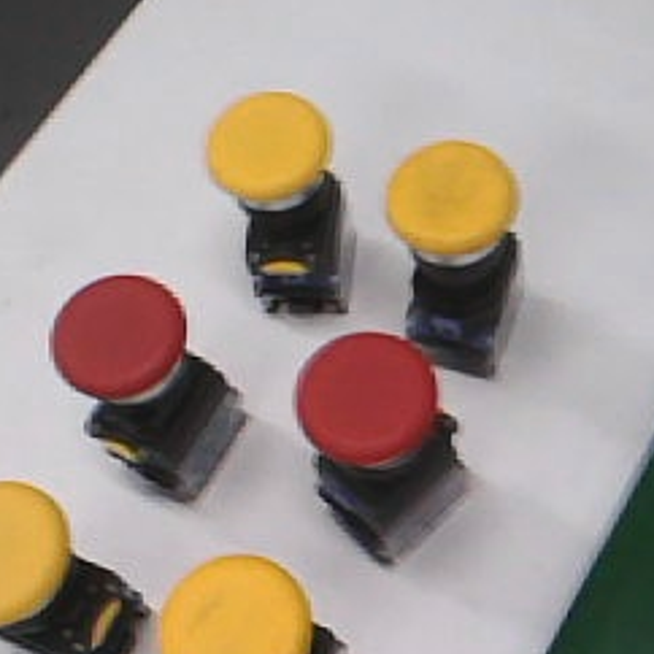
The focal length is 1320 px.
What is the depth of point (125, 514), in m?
0.416
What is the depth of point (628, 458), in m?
0.404
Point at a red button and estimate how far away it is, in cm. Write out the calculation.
Position in the image: (368, 385)
Endpoints: (295, 399), (436, 399)
Apparent span = 436 - 295 = 141 px
Actual span ~ 3.7 cm
Depth = focal length * actual span / apparent span = 1320 * 3.7 / 141 = 34.6 cm
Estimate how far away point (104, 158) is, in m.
0.485
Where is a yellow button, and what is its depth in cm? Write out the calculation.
Position in the image: (236, 622)
Endpoints: (160, 633), (312, 633)
Apparent span = 312 - 160 = 152 px
Actual span ~ 3.7 cm
Depth = focal length * actual span / apparent span = 1320 * 3.7 / 152 = 32.1 cm
